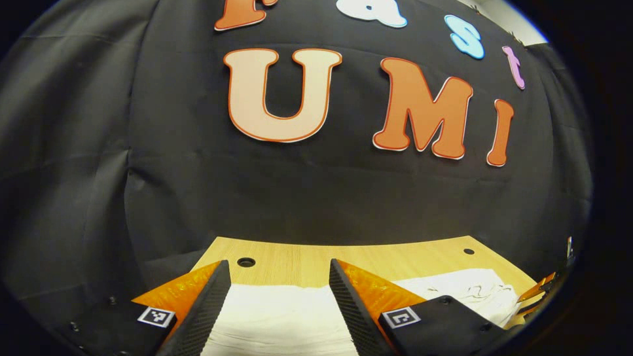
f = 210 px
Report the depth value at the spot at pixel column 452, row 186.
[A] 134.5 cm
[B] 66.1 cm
B
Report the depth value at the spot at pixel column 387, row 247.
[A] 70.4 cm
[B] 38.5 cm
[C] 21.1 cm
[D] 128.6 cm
A
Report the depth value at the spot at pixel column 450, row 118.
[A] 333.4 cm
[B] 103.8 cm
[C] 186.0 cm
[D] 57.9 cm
D
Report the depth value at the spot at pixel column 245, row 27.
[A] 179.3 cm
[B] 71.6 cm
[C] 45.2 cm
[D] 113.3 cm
C
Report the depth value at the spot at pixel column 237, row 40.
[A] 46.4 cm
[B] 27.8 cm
A
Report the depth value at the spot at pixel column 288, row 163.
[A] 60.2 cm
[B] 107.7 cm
A
